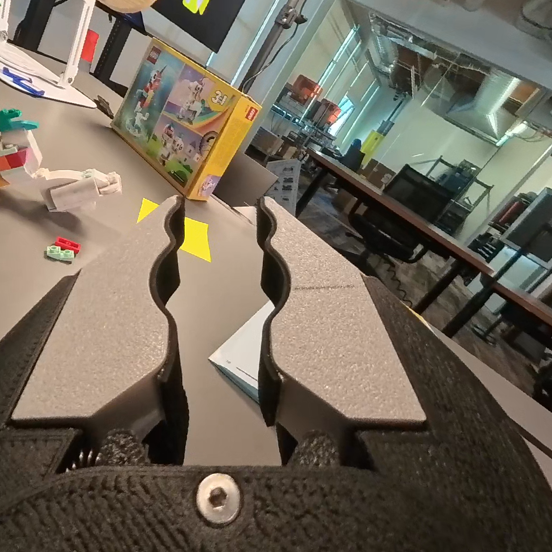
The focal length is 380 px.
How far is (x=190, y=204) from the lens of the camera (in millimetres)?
453

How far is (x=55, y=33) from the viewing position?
243.3cm

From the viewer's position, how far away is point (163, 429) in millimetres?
179

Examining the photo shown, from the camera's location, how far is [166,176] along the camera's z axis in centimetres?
47.2

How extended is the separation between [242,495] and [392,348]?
42 millimetres

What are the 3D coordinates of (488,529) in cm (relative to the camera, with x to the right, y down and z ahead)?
(2.7, 3.3, 5.9)

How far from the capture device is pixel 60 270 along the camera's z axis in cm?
22.0

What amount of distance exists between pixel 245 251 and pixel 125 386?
1.210 feet

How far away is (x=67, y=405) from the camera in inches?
2.52

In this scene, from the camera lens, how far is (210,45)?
6.761 ft

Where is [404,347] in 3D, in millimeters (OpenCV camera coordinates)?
(25, 13, 83)

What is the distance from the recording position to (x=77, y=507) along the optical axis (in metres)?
0.050

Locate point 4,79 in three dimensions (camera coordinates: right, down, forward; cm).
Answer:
(-34.4, -24.8, 41.2)

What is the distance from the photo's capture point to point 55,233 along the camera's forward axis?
24.4cm
